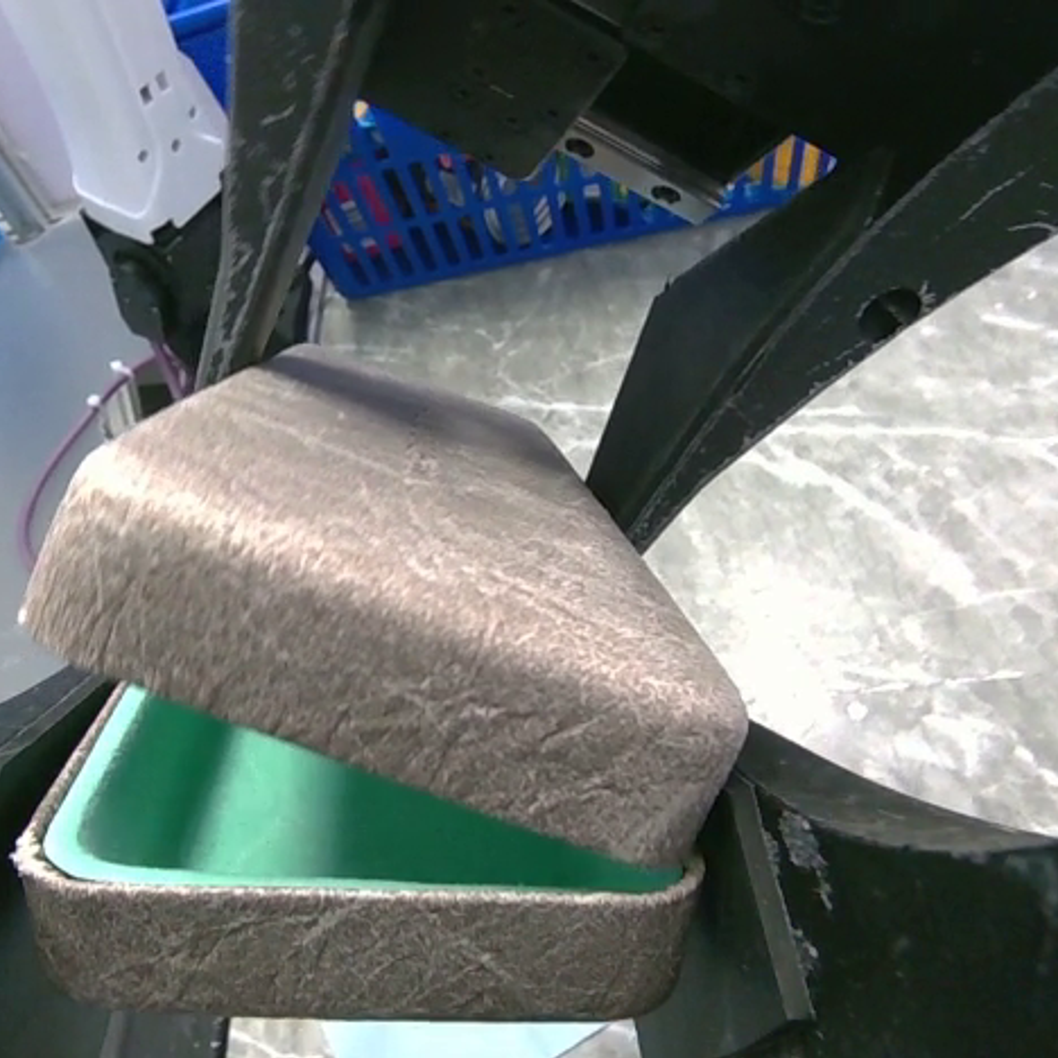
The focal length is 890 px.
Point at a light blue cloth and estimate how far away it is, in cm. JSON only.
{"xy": [380, 1052], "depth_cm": 32.6}
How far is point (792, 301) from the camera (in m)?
0.13
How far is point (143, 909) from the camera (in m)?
0.08
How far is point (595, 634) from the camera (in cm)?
8.6
